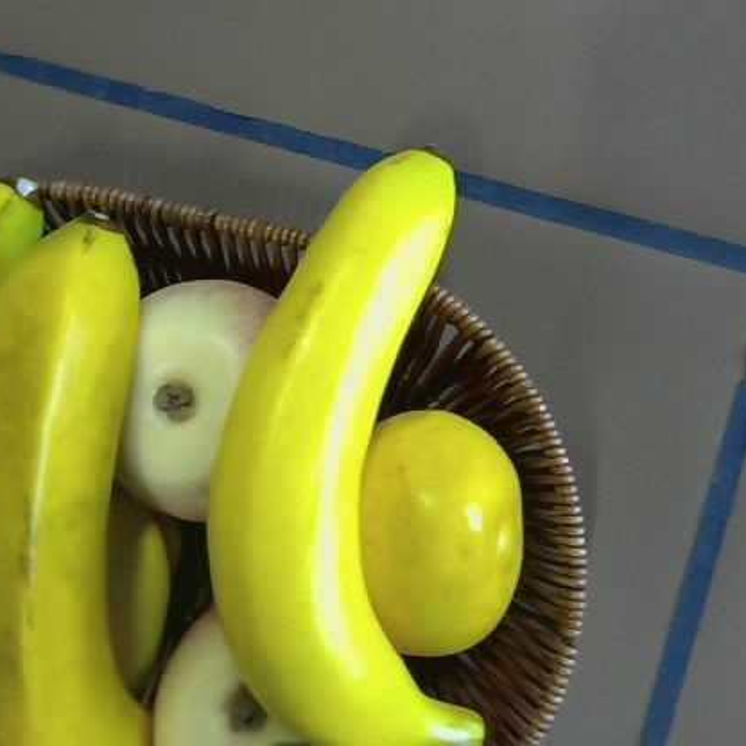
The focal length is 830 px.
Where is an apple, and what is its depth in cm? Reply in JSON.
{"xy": [199, 323], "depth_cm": 26.4}
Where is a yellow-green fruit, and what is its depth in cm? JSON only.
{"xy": [442, 513], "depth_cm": 24.8}
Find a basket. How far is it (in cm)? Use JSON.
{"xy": [454, 364], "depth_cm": 30.2}
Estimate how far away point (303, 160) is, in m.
0.339
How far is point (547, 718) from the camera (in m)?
0.276
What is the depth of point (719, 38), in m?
0.324
